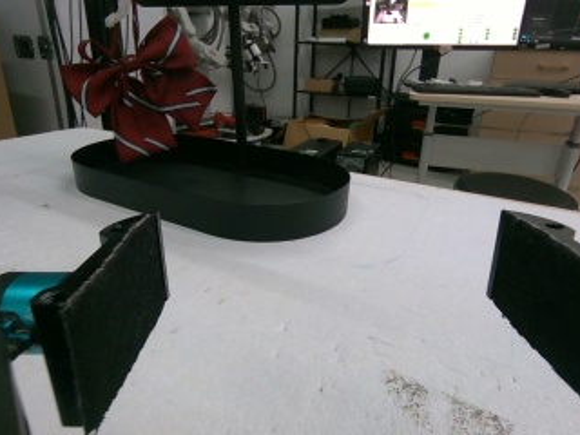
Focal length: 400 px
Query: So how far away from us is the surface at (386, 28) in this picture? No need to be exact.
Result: 158 centimeters, roughly.
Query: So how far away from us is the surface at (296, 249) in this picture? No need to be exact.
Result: 28 centimeters, roughly.
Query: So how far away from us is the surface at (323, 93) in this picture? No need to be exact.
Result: 302 centimeters, roughly.
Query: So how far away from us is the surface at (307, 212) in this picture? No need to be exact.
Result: 29 centimeters, roughly.
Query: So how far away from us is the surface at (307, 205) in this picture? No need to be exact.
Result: 29 centimeters, roughly.
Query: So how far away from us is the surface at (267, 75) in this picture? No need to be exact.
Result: 333 centimeters, roughly.
